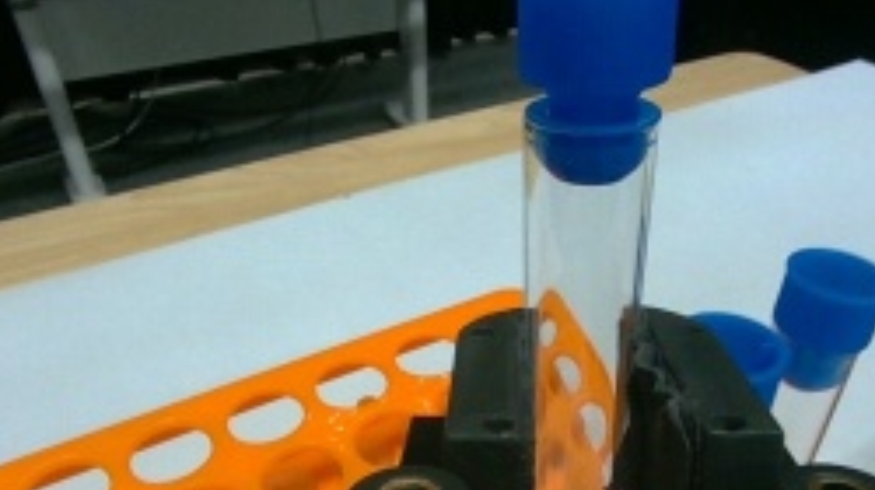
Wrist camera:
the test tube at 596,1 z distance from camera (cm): 5.7
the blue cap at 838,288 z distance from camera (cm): 11.5
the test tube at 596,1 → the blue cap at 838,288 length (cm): 7.4
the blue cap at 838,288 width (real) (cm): 1.4
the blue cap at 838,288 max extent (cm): 2.2
